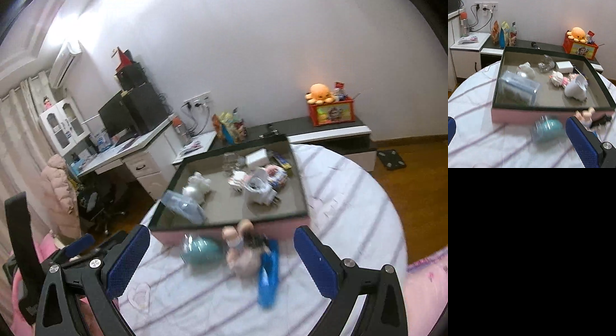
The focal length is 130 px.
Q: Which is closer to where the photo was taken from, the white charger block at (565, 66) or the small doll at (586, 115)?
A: The small doll.
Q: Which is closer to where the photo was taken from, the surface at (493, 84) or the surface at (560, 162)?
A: The surface at (560, 162).
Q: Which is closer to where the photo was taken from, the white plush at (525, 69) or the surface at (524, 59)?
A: The white plush at (525, 69).
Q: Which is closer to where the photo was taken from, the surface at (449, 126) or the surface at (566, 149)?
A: The surface at (449, 126).
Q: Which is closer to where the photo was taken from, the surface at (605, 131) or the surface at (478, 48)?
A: The surface at (605, 131).
